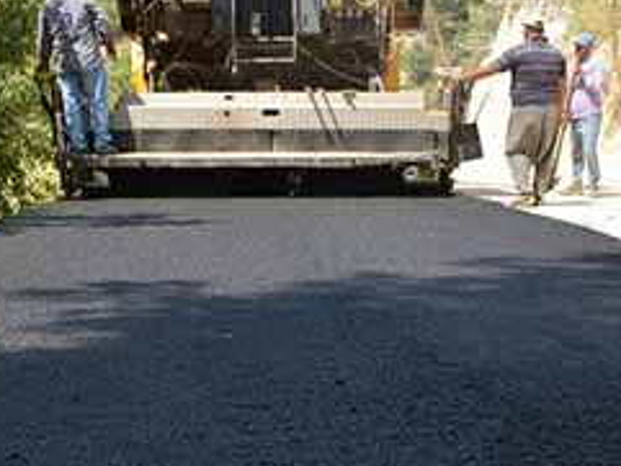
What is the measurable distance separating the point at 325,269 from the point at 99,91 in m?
5.29

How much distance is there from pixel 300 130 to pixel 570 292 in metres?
5.63

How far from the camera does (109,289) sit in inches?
214

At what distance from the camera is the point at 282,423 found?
3.27m

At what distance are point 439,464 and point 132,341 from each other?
167 cm

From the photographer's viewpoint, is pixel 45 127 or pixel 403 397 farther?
pixel 45 127

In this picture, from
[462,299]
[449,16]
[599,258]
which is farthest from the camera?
[449,16]

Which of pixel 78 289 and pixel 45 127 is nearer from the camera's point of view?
pixel 78 289

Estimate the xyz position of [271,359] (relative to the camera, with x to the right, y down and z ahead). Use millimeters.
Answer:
(-121, 396, 4046)

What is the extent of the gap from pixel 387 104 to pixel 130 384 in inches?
301

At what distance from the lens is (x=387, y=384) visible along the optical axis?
3694mm

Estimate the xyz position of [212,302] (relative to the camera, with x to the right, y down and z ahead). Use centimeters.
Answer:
(-39, 28, 513)

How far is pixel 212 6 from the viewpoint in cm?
1196

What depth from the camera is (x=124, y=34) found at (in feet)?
40.7

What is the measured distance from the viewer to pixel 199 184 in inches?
472

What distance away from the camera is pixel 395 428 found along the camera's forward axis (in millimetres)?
3231

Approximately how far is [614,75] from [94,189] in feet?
66.2

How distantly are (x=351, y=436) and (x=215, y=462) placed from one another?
1.25 feet

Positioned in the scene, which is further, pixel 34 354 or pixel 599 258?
pixel 599 258

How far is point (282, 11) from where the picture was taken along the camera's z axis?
12148 mm

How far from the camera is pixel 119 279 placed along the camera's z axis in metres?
5.74

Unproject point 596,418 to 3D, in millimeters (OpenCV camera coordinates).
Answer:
(737, 478, 3321)

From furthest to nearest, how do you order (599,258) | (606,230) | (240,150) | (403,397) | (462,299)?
(240,150)
(606,230)
(599,258)
(462,299)
(403,397)
